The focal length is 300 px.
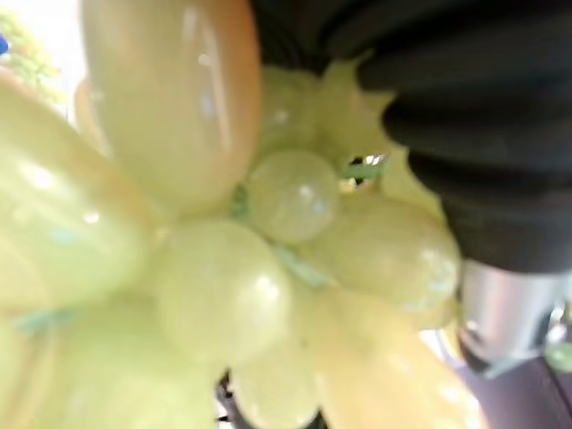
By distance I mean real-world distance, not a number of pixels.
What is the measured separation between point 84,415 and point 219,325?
0.028 meters

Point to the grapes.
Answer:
(213, 277)

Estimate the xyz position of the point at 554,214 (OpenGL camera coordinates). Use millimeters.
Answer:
(44, 0, -50)

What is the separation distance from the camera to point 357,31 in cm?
5.3

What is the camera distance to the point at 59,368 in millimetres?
57

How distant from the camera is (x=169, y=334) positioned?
63 millimetres

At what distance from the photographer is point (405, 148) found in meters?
0.066

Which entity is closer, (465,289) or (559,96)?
(559,96)

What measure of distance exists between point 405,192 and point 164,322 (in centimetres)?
6.3

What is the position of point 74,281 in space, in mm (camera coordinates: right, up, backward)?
(-42, -13, -59)

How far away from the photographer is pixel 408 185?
72 millimetres

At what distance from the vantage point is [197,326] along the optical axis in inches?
2.45

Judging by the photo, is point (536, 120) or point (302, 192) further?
point (302, 192)

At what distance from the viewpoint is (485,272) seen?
6.4 cm

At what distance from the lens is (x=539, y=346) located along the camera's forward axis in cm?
7.1

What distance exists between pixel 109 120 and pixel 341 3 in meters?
0.048

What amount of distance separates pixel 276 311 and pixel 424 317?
0.036 m
